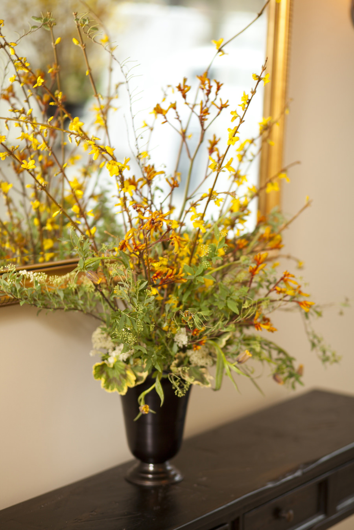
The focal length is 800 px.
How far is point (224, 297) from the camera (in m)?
1.55
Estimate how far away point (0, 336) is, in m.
1.60
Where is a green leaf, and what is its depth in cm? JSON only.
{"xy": [218, 365], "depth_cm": 156.7}
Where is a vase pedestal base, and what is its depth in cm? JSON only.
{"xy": [153, 474], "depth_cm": 171.3}
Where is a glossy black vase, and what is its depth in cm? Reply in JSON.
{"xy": [155, 434], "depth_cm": 165.3}
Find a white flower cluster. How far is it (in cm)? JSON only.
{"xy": [108, 346], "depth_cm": 161.8}
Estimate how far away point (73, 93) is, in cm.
175.6
